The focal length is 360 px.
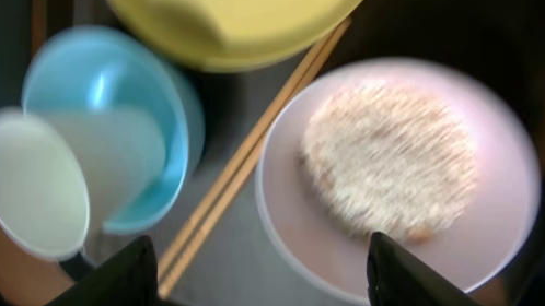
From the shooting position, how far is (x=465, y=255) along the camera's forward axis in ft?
0.63

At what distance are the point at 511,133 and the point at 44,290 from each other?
1.282 ft

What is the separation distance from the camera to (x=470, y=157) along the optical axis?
18.6cm

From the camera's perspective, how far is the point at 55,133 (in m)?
0.16

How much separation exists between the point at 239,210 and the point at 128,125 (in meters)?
0.09

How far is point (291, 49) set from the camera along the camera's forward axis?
0.19 metres

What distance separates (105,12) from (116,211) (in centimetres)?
13.8

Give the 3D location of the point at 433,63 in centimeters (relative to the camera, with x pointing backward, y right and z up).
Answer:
(-18.8, 8.5, 4.7)

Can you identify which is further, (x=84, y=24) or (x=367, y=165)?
(x=84, y=24)

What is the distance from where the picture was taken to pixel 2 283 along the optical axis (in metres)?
0.34

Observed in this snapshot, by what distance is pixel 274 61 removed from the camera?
0.674 feet

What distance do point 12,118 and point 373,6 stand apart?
19.3 centimetres

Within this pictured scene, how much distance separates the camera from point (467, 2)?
0.18 m

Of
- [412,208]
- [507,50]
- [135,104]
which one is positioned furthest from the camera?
[135,104]

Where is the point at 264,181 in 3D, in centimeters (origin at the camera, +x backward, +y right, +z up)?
(-20.5, -0.5, -1.6)

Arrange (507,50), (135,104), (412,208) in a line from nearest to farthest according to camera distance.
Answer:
(507,50) < (412,208) < (135,104)

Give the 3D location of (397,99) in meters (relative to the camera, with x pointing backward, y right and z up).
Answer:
(-0.186, 0.064, 0.028)

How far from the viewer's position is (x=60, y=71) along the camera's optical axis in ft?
0.70

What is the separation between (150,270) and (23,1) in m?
0.26

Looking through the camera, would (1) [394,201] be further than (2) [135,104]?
No

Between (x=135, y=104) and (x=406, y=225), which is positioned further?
(x=135, y=104)

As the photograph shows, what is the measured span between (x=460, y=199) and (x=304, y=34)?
0.12m

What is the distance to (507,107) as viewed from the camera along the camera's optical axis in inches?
7.29
